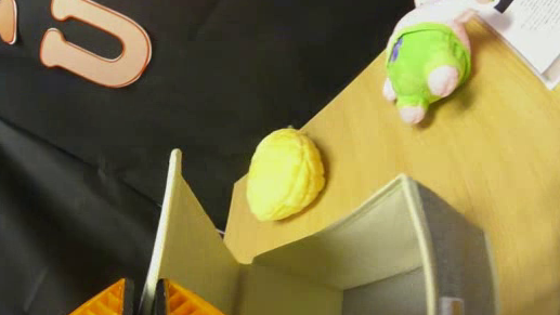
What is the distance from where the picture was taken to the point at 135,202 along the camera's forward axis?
1.04 metres

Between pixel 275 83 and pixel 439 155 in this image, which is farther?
pixel 275 83

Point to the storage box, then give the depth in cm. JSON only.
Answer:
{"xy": [406, 292], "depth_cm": 35.8}

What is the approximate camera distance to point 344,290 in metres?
0.42

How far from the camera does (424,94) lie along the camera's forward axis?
0.44m

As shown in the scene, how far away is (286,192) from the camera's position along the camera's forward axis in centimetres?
59.3

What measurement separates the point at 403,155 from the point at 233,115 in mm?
490

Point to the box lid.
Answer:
(170, 238)

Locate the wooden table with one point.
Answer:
(482, 152)

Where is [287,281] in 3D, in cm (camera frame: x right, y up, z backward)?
(1.7, -14.8, -35.7)

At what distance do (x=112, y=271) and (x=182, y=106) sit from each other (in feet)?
1.94

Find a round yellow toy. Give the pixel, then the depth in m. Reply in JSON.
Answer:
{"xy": [286, 174], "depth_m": 0.592}

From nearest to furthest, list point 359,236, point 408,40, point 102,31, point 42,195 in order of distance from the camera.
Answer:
point 359,236, point 408,40, point 102,31, point 42,195

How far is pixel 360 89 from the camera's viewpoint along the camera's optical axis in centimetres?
71.3

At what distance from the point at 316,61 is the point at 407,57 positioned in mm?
360

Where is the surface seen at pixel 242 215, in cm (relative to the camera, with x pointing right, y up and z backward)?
(-8.7, -16.2, -85.6)

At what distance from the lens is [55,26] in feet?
2.24

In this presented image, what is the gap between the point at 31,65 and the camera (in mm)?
772

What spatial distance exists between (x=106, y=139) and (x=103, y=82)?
236 millimetres

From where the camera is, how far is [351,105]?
717 mm

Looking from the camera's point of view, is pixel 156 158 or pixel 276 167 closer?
pixel 276 167
